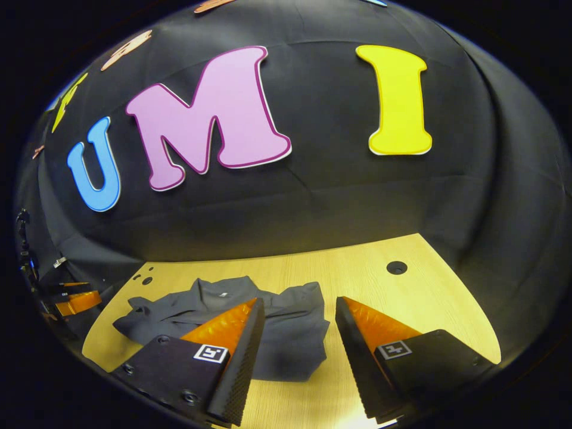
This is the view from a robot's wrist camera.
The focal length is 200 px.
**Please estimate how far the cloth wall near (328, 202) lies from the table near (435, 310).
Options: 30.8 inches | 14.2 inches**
14.2 inches

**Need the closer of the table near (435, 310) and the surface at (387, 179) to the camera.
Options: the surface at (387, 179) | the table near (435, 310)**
the table near (435, 310)

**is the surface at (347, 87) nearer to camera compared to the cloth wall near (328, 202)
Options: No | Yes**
Yes

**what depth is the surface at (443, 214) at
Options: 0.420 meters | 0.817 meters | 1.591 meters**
0.420 meters

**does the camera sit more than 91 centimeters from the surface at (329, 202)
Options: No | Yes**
No

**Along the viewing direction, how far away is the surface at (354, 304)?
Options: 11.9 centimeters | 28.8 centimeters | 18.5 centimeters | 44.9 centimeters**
11.9 centimeters

